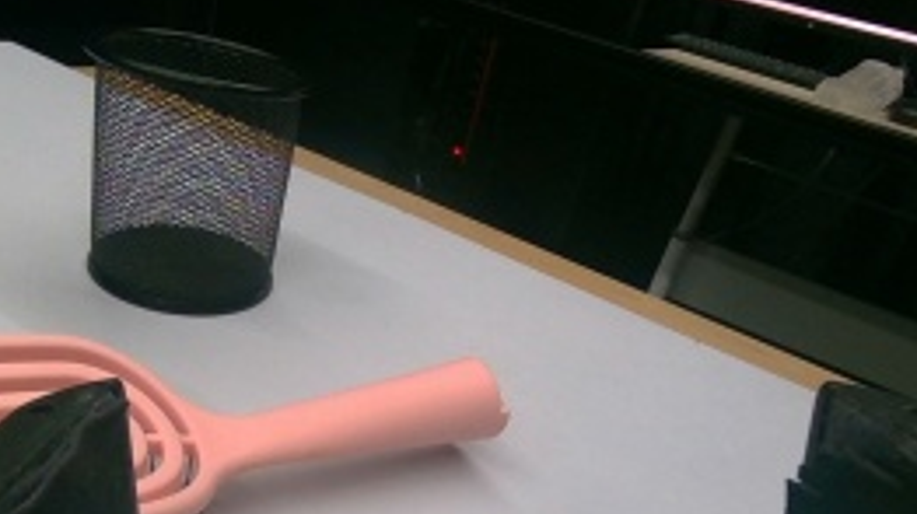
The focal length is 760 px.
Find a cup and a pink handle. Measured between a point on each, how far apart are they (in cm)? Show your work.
Cup: at (201, 96), depth ≈ 27.7 cm
Pink handle: at (439, 407), depth ≈ 25.0 cm
Offset across the image ≈ 14.1 cm
Depth offset = 27.7 - 25.0 = 2.7 cm
Straight-line distance = √(offset across the image² + depth offset²) = √(14.1² + 2.7²) = 14.4 cm
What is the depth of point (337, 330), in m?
0.344
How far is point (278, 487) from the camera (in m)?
0.245
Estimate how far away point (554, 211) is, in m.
1.786
